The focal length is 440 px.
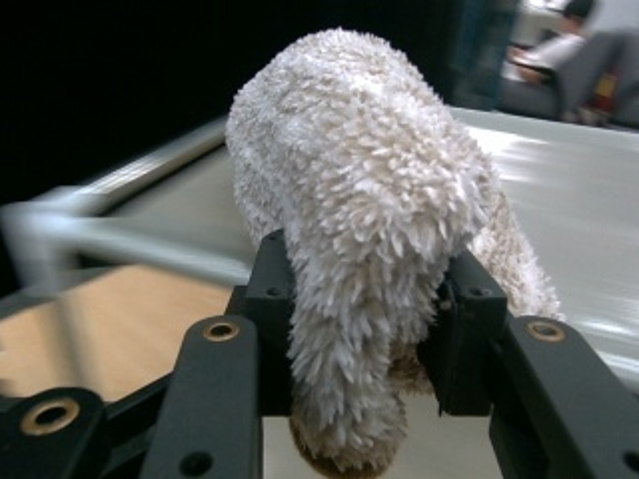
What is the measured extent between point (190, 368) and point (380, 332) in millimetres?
31

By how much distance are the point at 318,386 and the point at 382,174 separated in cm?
3.8

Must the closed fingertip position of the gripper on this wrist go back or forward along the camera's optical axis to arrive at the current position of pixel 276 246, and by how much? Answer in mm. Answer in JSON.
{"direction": "back", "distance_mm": 21}

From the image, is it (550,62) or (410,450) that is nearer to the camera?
(410,450)

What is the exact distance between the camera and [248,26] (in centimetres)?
121.3

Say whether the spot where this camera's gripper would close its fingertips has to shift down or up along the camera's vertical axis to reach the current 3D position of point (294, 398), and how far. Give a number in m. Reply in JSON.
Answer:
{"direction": "down", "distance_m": 0.022}

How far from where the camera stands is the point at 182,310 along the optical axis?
1.356ft

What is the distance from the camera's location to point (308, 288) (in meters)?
0.076

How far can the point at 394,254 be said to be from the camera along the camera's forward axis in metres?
0.071

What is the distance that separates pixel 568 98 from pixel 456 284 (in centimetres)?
319.7

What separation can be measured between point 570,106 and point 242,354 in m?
3.260

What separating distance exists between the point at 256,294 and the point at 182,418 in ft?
0.087

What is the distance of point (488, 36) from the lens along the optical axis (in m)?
1.700

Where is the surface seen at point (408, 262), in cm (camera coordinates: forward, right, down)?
(7.3, 1.5, 0.4)

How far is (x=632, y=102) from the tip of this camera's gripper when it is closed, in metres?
3.233

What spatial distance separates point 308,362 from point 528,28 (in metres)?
3.364

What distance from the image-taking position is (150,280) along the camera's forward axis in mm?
450

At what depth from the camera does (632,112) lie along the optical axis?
102.88 inches

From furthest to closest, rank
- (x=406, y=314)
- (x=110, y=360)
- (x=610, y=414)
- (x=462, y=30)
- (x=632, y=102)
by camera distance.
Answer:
(x=632, y=102), (x=462, y=30), (x=110, y=360), (x=406, y=314), (x=610, y=414)

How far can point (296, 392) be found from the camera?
0.076 m

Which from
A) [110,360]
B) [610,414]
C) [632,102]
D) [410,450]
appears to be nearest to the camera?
[610,414]

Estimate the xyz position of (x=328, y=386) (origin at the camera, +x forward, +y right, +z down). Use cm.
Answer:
(7.3, 0.2, 2.5)

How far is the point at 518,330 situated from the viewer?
0.070 metres

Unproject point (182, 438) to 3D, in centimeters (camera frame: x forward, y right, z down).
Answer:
(5.0, -1.6, 2.3)

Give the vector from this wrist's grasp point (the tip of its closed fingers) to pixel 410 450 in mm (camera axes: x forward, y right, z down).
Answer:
(191, 54, 142)

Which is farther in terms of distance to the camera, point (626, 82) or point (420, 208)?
point (626, 82)

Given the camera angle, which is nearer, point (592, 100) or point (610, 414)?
point (610, 414)
